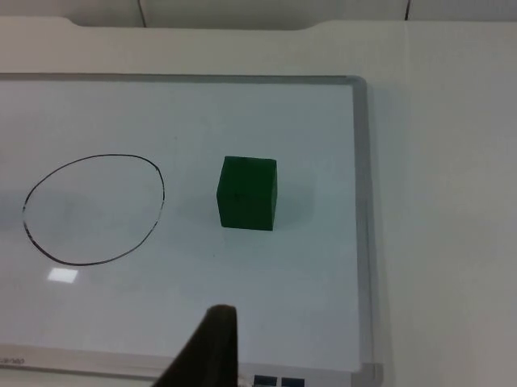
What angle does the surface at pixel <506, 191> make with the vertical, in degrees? 90 deg.
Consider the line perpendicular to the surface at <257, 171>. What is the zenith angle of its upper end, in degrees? 1 deg.
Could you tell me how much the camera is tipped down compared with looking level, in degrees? 48 deg.
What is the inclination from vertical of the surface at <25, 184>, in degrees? 89 deg.
